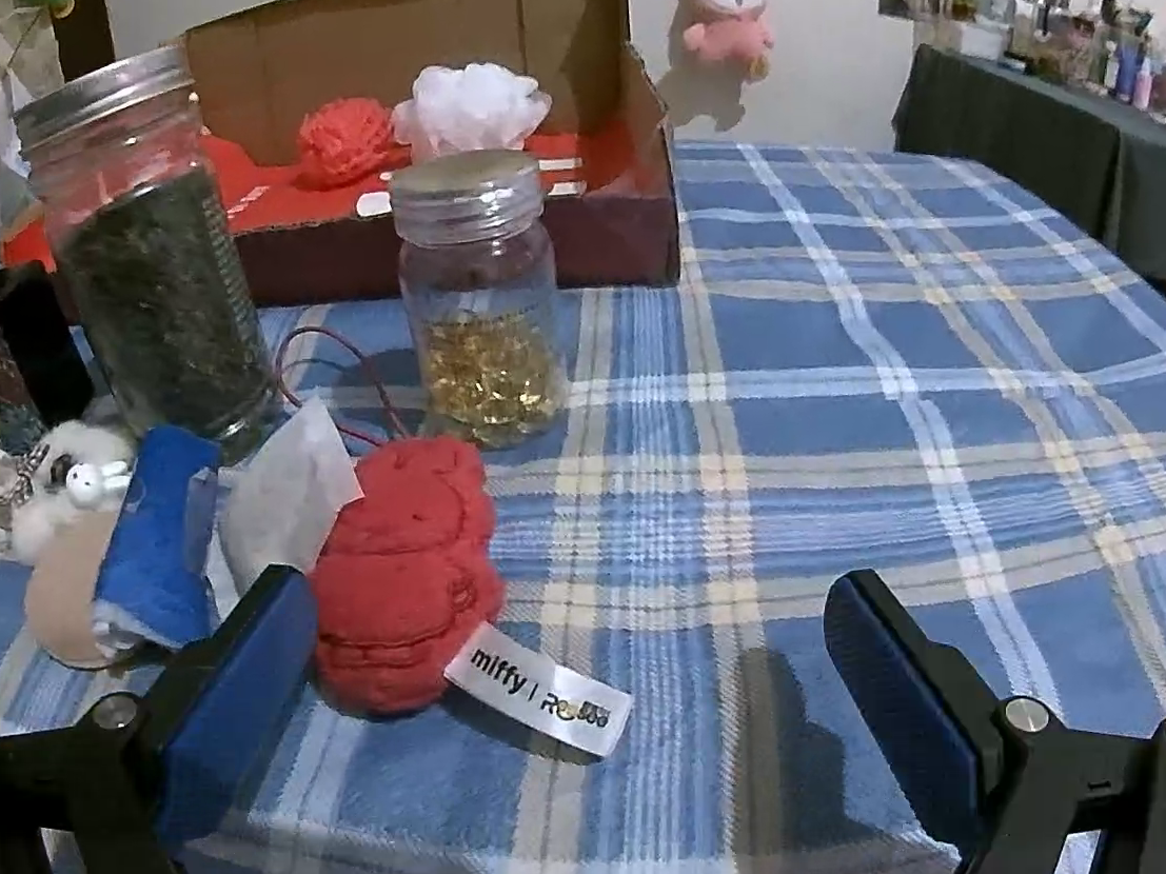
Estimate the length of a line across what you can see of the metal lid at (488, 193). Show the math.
True size: about 3.8 cm
Endpoints: (392, 208), (541, 185)
Apparent size = sqrt((541 - 392)^2 + (208 - 185)^2) = 151 px
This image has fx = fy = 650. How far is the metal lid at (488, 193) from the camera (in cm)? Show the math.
Distance from the camera = focal length * true size / apparent size = 650 * 3.8 / 151 = 16.4 cm
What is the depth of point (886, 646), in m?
0.084
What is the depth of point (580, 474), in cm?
17.2
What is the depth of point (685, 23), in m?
1.121
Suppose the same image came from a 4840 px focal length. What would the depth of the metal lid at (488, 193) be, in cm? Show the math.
Distance from the camera = focal length * true size / apparent size = 4840 * 3.8 / 151 = 121.8 cm
